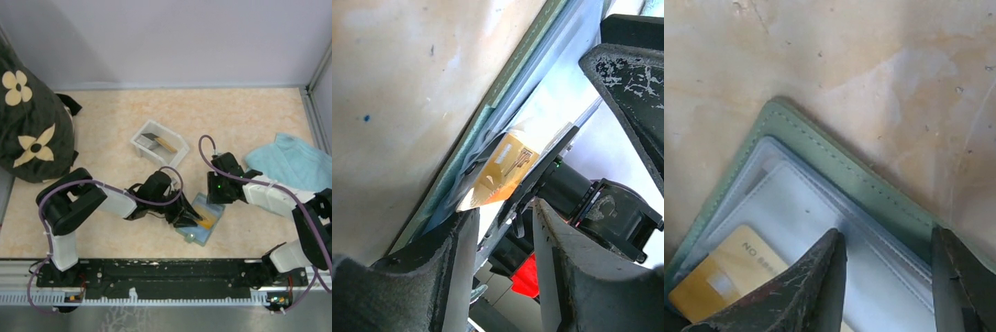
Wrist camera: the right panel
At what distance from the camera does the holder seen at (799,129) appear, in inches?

~5.9 inches.

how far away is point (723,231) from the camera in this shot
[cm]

~18.0 centimeters.

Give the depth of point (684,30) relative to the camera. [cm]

~15.1 centimeters.

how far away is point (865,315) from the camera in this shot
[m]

~0.168 meters.

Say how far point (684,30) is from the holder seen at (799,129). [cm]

~4.5 centimeters.

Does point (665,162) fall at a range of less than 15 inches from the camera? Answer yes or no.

Yes.

